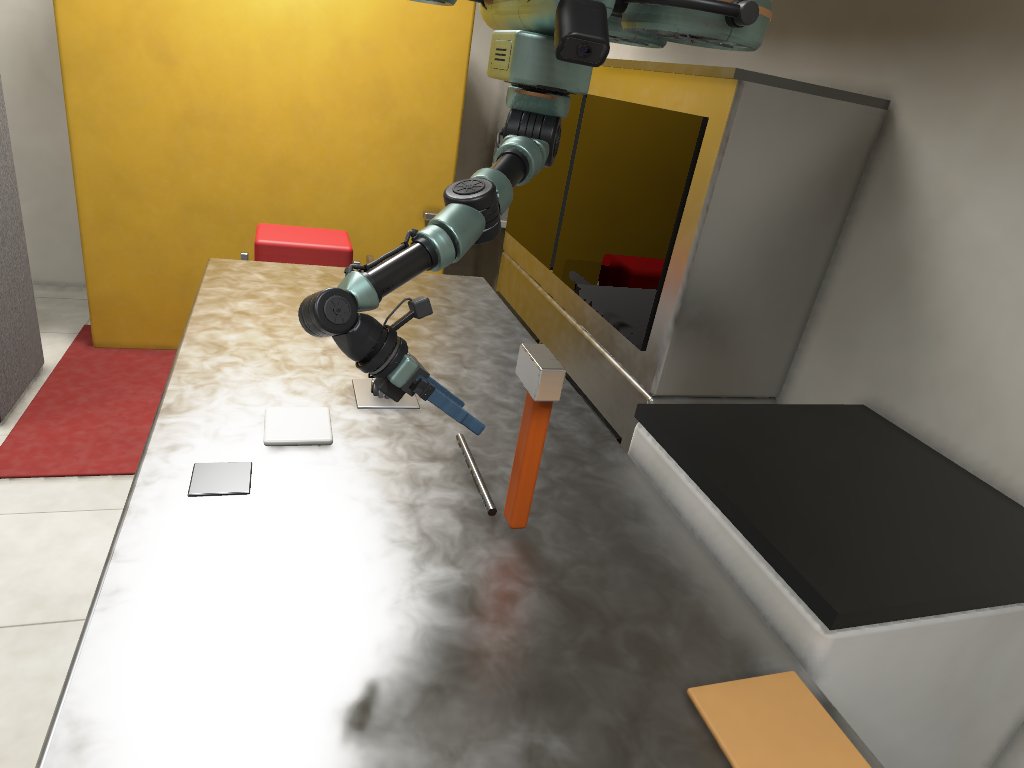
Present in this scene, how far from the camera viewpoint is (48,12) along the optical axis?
327.2 centimetres

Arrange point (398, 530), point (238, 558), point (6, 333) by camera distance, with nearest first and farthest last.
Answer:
point (238, 558), point (398, 530), point (6, 333)

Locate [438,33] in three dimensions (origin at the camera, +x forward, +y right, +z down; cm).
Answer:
(302.1, -33.9, -161.8)

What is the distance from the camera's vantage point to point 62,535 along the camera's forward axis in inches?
81.67

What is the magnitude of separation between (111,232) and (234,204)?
1.814 feet

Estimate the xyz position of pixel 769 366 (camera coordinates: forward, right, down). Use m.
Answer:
(1.723, 0.678, -0.046)

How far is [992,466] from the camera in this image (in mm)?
1249

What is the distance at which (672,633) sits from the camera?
0.910m

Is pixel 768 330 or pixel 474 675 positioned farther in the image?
pixel 768 330

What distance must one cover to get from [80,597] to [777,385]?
2.045m

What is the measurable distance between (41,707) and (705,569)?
62.95 inches

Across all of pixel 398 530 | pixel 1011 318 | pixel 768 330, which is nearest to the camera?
pixel 398 530

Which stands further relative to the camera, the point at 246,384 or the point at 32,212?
the point at 32,212

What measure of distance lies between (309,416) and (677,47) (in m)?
1.863

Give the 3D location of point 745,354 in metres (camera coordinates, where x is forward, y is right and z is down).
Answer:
(1.680, 0.600, -0.076)

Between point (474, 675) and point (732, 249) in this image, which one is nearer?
point (474, 675)

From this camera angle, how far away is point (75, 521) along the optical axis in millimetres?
2139

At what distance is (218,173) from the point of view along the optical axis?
9.891 ft

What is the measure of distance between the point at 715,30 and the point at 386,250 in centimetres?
256.5

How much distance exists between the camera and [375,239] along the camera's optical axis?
3362 mm

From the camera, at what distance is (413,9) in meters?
2.947

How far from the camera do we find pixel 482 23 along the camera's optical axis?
3.870m

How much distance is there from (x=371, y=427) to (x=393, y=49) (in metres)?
2.376
